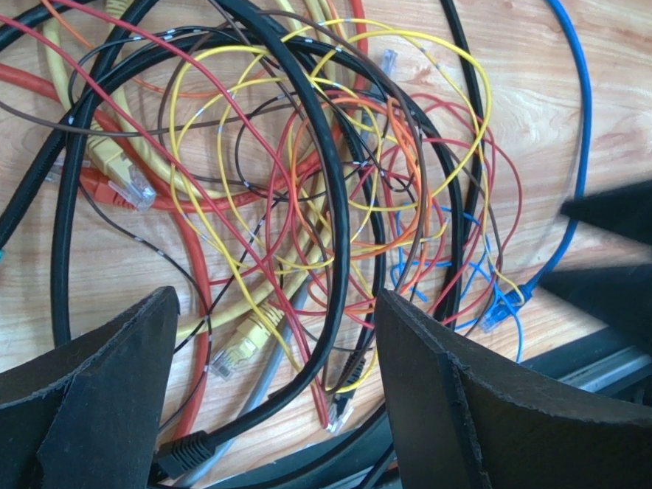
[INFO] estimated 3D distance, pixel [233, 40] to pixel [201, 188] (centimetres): 7
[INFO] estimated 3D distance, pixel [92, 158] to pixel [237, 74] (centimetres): 8
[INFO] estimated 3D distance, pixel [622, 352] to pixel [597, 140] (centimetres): 19
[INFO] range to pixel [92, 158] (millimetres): 182
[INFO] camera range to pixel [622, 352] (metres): 0.46
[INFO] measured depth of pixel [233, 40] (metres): 0.20
